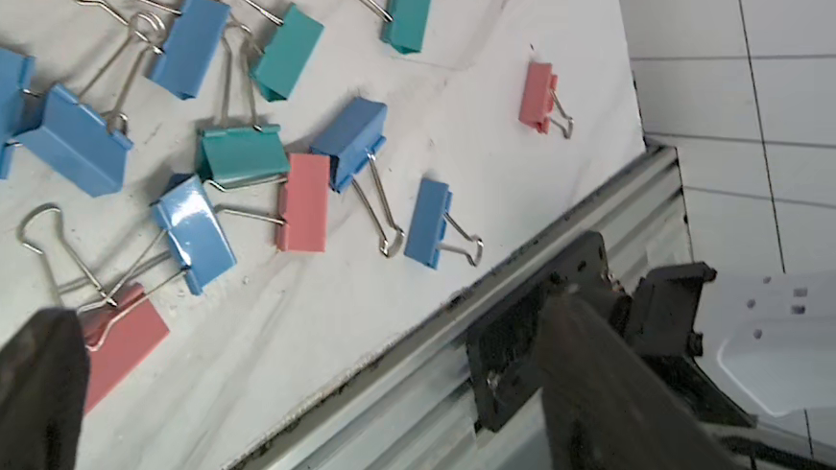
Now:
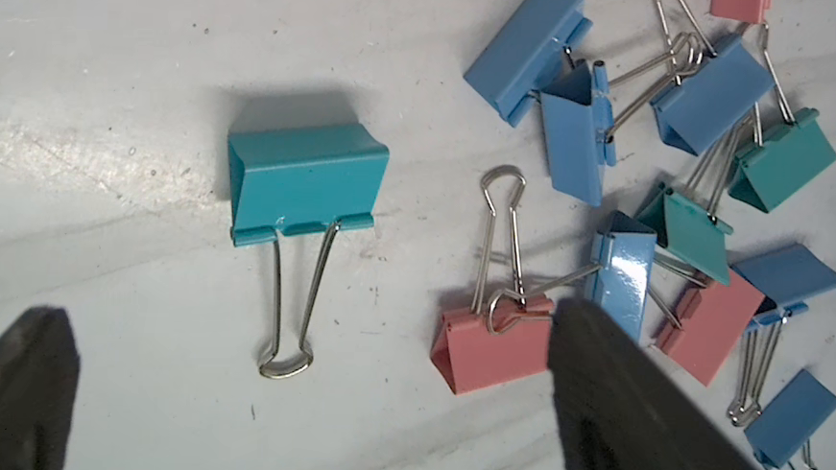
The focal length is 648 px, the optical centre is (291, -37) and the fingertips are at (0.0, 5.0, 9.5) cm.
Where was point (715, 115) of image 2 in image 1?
[196, 59]
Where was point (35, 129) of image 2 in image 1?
out of view
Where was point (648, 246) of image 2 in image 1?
[193, 189]
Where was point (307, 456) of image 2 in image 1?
out of view
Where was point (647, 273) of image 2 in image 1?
[215, 207]
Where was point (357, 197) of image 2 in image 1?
out of view
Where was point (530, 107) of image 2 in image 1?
[18, 152]
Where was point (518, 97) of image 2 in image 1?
out of view
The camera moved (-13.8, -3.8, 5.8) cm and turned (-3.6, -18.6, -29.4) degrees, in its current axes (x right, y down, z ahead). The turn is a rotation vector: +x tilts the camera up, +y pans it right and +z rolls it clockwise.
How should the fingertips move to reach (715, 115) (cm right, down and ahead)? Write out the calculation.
Same point in image 1: (196, 59)
Lens distortion: small
Without the rotation = (196, 59) rotated by (3.6, 18.6, 29.4) degrees = (374, 13)
Parallax in x = 374 - 715 = -341 px
Pixels from centre = 374 - 291 = 83 px
Depth = (focal length * move right - pixels from centre * move ahead) / parallax = (648 * (-13.8) - 83 * 5.8) / (-341) = (-8942.4 - 481.4) / (-341) = -9423.8 / (-341) = 27.6 cm
Right of the camera ~ 18.0 cm
Down from the camera ~ 6.0 cm
Offset = (right, down, depth) - fingertips = (18.0, 6.0, 27.6) - (0.0, 5.0, 9.5) = (18.0, 1.0, 18.1) cm
Between the fingers? no
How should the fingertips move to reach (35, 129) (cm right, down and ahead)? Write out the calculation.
Same point in image 1: out of view, so can't triangulate
Estimated depth ~ 20.1 cm
Right of the camera ~ -8.0 cm
Down from the camera ~ 4.9 cm
Offset = (right, down, depth) - fingertips = (-8.0, 4.9, 20.1) - (0.0, 5.0, 9.5) = (-8.0, -0.1, 10.6) cm
Between the fingers? no
